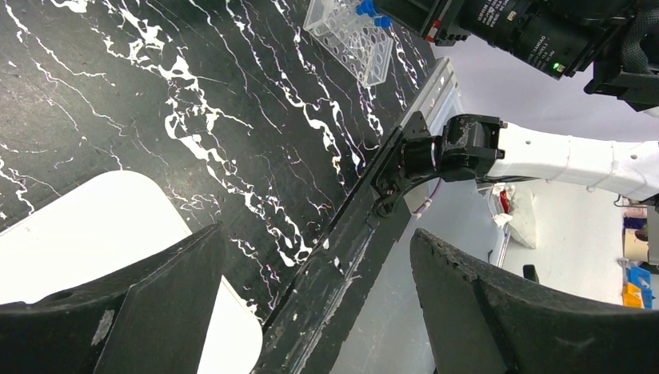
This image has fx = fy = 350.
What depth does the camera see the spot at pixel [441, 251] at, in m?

Somewhere near 0.113 m.

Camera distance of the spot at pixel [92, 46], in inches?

That's 10.0 in.

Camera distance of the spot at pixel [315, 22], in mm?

The camera is 430 mm from the spot at pixel [315, 22].

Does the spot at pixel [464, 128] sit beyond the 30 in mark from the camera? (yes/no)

No.

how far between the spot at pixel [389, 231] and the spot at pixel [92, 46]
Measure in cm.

My estimate is 43.2 cm.

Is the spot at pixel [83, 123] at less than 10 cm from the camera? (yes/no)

No.

